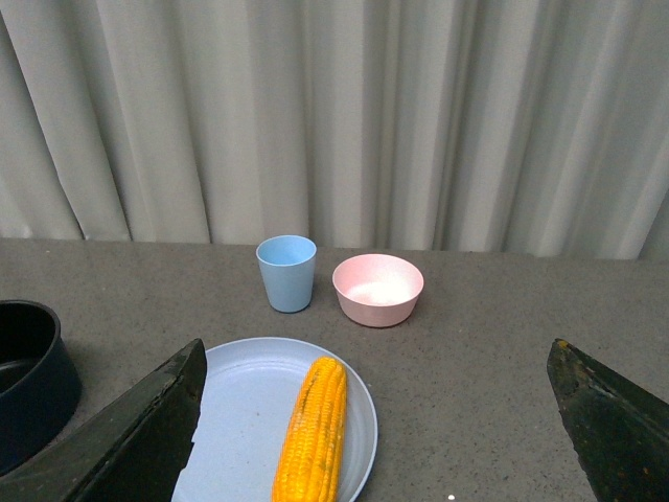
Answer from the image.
At what distance from the camera does the point at <386, 119> appear, in cm? Just the number.
64.1
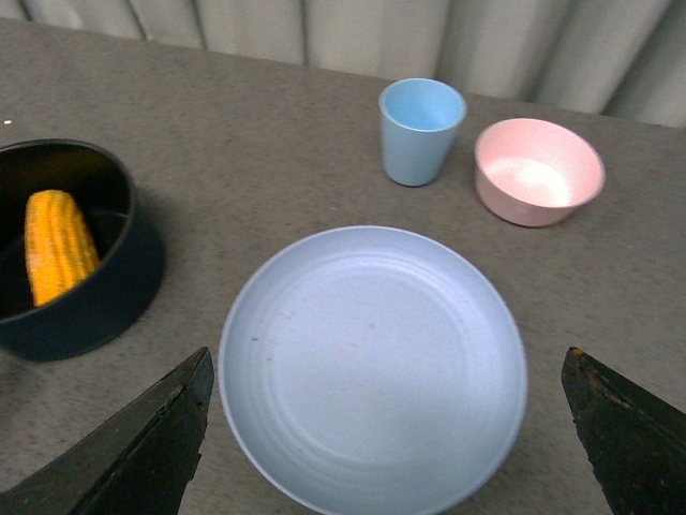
At what distance from the camera does the point at <530, 297> appear, in cm? Just the number.
37.3
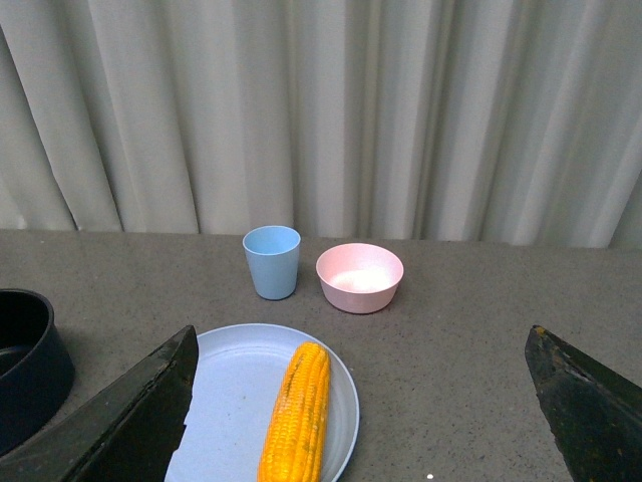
At what distance from the camera does the point at <483, 27> appear, in cm? Just the number.
54.9
